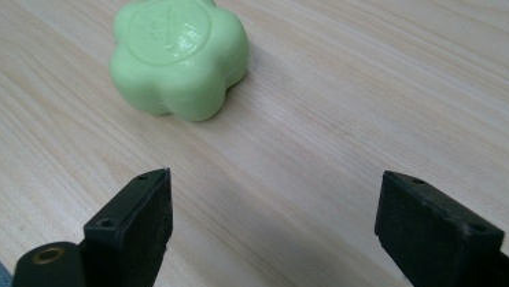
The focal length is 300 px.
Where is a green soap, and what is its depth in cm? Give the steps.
Position in the image: (180, 58)
Endpoints: (111, 60), (247, 60)
Apparent span = 247 - 111 = 136 px
Physical span ~ 6.1 cm
Distance from the camera = focal length * physical span / apparent span = 300 * 6.1 / 136 = 13.5 cm
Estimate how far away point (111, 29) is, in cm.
18.1
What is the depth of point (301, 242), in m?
0.13
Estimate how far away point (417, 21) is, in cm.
16.4
